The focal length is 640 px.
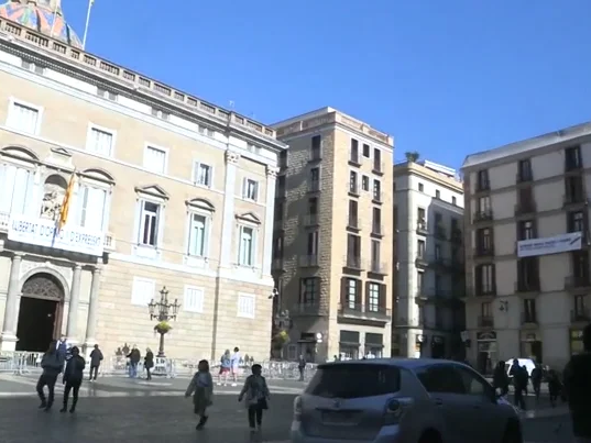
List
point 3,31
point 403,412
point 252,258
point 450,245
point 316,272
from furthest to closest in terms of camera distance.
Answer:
1. point 450,245
2. point 316,272
3. point 252,258
4. point 3,31
5. point 403,412

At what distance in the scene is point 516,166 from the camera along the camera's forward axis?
171 feet

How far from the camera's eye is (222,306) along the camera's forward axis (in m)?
37.7

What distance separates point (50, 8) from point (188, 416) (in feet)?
133

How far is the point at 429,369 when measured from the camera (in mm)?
7954

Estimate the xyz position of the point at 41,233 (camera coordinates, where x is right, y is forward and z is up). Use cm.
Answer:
(-1187, 3044, -57)

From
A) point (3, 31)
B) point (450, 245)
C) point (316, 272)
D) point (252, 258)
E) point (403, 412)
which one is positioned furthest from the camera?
point (450, 245)

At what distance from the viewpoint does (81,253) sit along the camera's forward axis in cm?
3165

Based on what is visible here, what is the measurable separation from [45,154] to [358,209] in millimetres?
25793

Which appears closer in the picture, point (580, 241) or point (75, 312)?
point (75, 312)

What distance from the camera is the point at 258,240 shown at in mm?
40488

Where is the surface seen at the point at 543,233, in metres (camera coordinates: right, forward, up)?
(19.07, 49.07, -0.93)

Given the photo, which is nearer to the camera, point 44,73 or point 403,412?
point 403,412

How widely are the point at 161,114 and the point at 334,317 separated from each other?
19.9 metres

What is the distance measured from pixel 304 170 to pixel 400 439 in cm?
4507

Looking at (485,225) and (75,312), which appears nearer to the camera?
(75,312)

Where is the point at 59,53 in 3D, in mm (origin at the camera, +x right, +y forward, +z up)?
(-11650, 32242, 8337)

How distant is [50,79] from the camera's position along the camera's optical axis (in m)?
31.8

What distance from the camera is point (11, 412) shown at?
1433 cm

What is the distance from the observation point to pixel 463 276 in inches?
2374

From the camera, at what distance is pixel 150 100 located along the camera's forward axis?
3587 cm

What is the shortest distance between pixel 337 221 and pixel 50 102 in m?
23.3

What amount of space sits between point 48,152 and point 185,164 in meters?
8.03
